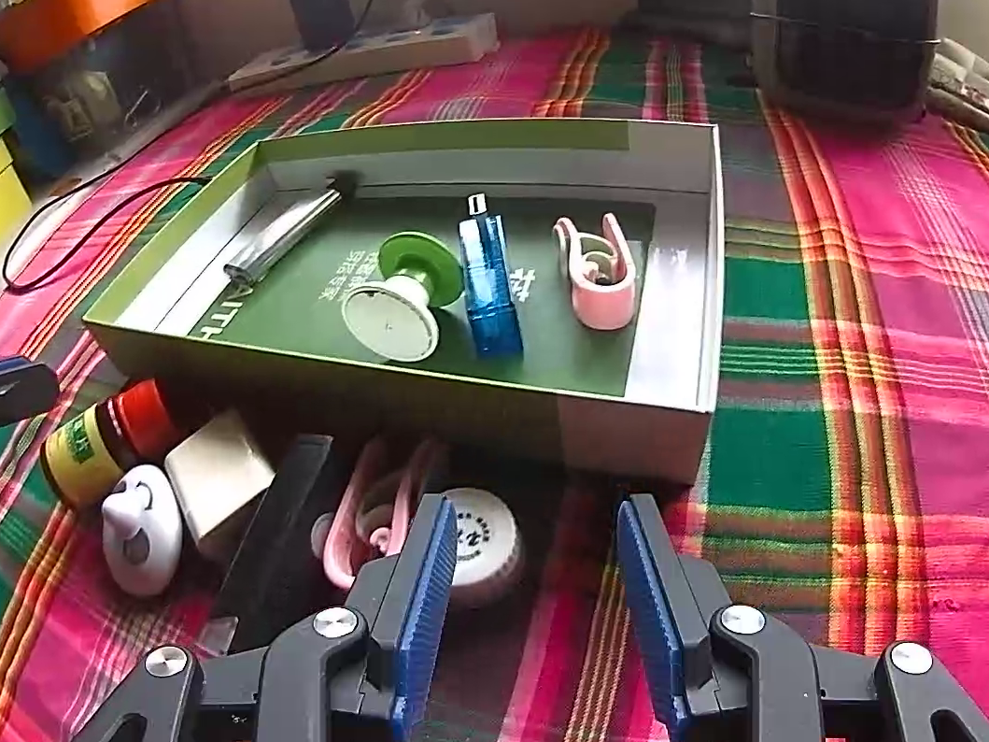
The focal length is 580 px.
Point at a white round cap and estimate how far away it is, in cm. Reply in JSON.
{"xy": [490, 551], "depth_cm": 12.9}
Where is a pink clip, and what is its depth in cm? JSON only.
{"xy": [600, 264], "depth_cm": 19.9}
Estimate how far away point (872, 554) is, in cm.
13.0
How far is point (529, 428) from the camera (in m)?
0.150
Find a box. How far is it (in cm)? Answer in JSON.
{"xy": [589, 400], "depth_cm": 13.5}
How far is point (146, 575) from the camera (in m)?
0.136
